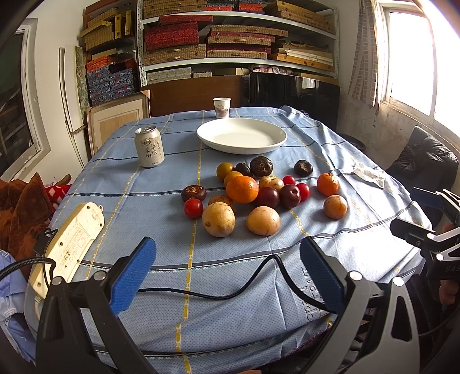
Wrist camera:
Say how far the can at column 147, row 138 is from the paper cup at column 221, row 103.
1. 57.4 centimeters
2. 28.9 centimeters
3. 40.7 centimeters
3. 40.7 centimeters

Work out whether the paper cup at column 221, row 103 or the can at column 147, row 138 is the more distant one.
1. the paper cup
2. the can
1. the paper cup

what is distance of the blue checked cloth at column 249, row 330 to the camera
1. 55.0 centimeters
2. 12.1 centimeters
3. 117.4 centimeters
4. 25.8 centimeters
2. 12.1 centimeters

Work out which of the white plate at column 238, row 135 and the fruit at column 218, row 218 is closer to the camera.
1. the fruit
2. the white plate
1. the fruit

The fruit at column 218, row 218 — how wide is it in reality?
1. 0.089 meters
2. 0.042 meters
2. 0.042 meters

